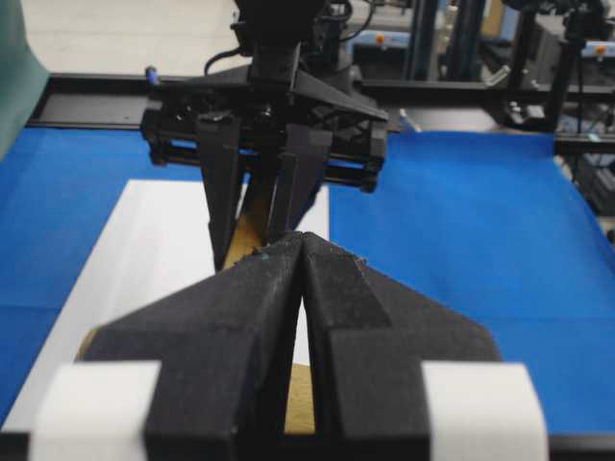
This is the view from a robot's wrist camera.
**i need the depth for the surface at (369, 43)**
95.7 inches.

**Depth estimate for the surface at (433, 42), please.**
73.2 inches.

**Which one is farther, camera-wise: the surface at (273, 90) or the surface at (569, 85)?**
The surface at (569, 85).

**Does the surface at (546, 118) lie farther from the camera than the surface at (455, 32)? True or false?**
False.

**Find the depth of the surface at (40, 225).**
24.3 inches.

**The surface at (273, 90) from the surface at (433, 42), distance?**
65.6 inches.

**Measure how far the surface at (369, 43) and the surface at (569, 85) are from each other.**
66.9 inches.

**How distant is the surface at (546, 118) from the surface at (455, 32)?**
41.0 inches.

